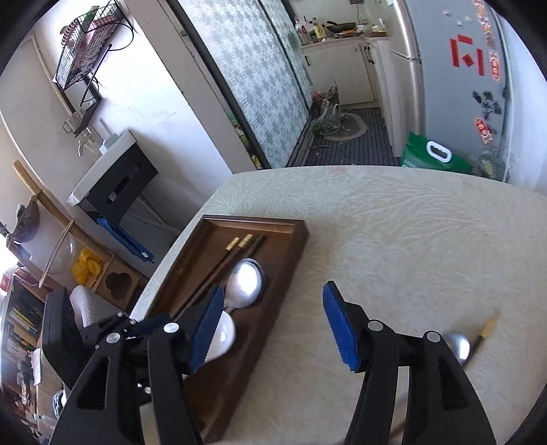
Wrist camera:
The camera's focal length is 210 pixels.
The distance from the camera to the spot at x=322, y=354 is 16.9cm.
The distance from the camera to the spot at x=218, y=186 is 79.5cm.
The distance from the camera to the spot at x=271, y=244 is 26.5cm.
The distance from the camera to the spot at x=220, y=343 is 18.8cm.
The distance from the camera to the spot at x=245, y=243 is 28.0cm.
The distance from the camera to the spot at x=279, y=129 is 109.7cm.
